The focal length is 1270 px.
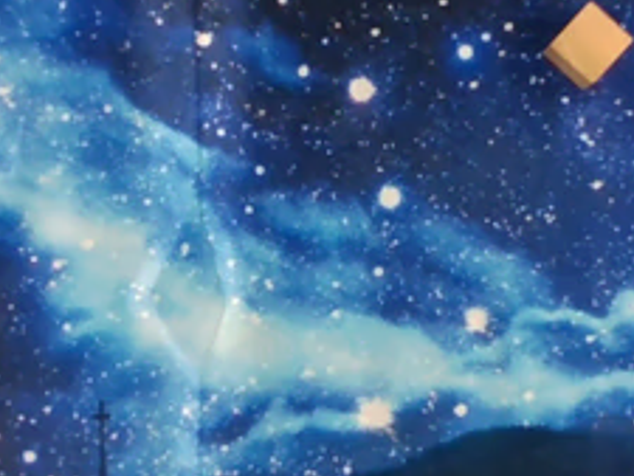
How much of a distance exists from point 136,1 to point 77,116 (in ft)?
0.145

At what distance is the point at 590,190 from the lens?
0.433 m

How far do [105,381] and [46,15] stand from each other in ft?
0.415

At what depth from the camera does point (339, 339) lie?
437mm

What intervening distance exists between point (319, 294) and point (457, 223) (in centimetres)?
5.3

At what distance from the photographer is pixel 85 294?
0.440 meters

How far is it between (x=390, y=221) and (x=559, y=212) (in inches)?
2.29

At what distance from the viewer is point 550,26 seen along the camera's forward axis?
43.3 cm

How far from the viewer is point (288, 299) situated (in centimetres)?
43.8

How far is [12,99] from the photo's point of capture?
440 millimetres

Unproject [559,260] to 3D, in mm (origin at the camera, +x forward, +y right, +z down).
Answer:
(434, 83, 8)

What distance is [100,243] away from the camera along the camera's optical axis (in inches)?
17.31

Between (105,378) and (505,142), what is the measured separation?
0.160m

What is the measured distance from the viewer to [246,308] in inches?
17.25

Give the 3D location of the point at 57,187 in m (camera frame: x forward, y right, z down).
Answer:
(0.440, -0.088, -0.017)

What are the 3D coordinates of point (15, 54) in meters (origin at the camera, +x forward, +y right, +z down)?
(0.439, -0.102, -0.062)

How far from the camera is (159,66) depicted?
0.438 meters

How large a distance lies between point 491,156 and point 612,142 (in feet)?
0.137
